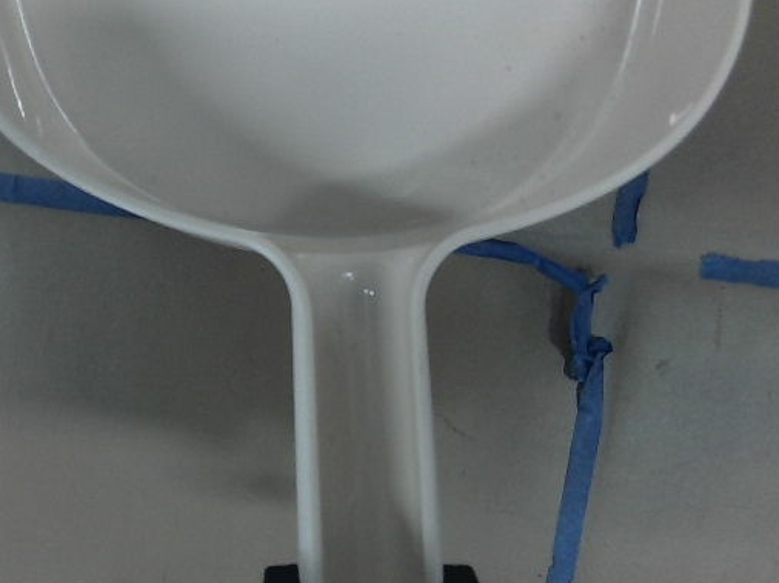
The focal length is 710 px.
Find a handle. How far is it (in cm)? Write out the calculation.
Pixel: (367, 497)
Endpoints: (298, 490), (435, 485)
Span in the image = √((435 - 298)² + (490 - 485)²) = 137 px
Real span ≈ 3.0 cm
Depth = focal length × real span / span in the image = 710 × 3.0 / 137 = 15.5 cm
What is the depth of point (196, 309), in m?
0.258
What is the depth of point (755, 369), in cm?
26.1
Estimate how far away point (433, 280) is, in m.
0.256
